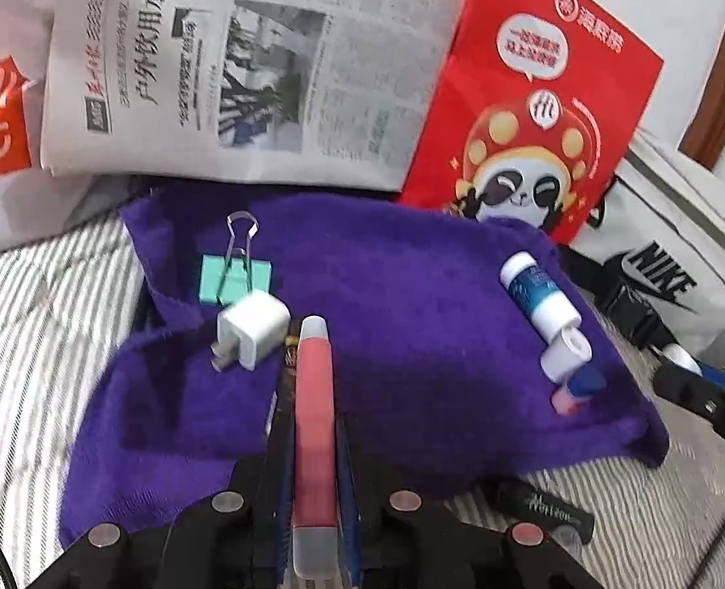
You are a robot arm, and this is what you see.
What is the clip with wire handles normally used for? Holding sheets of paper together
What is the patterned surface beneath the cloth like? It is a pale fabric surface with thin stripes.
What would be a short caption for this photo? Gripper above small items on purple cloth
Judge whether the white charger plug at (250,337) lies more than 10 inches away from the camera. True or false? false
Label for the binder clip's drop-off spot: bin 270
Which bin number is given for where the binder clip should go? The binder clip should go in bin 270.
